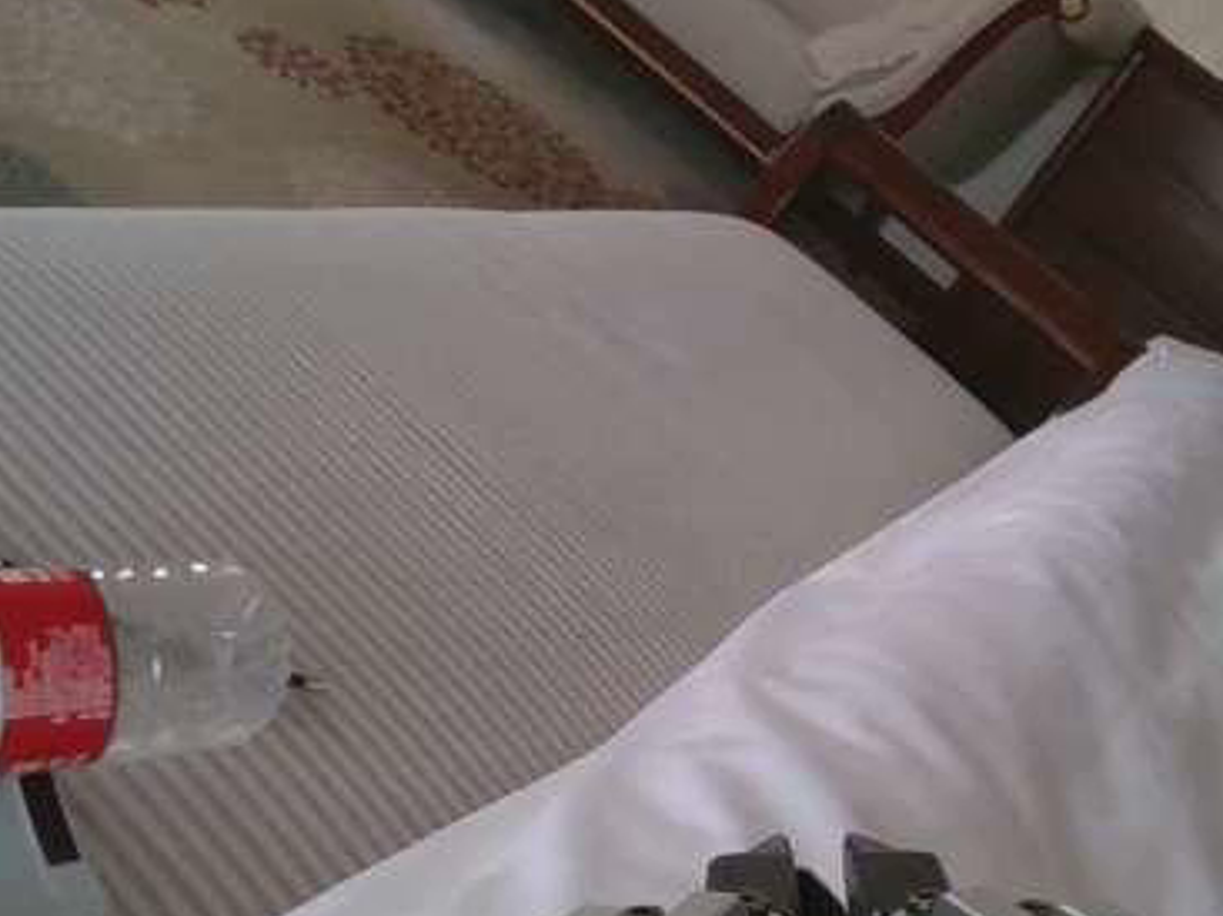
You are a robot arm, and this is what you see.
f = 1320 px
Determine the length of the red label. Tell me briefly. 5.9 cm.
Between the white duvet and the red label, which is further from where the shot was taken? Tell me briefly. The white duvet is more distant.
